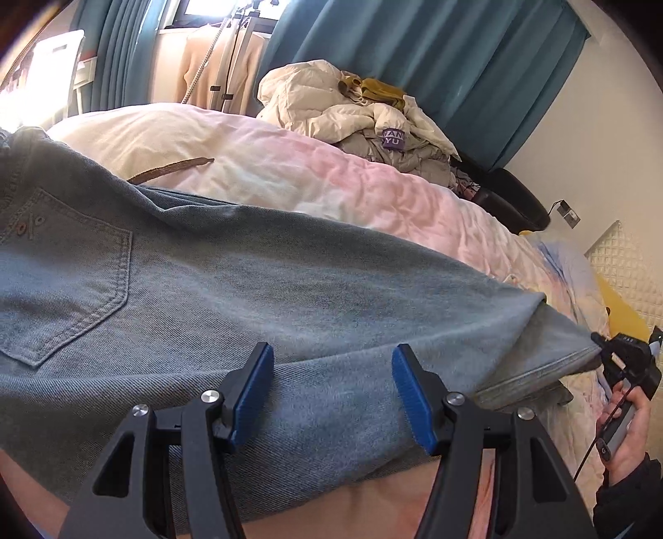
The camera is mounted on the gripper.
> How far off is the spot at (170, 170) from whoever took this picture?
Somewhere near 21.0 cm.
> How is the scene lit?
Daylight comes in from a window at the back, leaving the room fairly bright.
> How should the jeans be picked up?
Pinch a fold and lift gently
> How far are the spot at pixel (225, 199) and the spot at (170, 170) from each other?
7.5 cm
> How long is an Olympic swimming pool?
An Olympic swimming pool is 50 metres long.
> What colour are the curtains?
Blue-teal
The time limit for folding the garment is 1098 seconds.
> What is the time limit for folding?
1098 seconds
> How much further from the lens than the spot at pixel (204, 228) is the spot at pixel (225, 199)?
The gap is 4.9 cm.
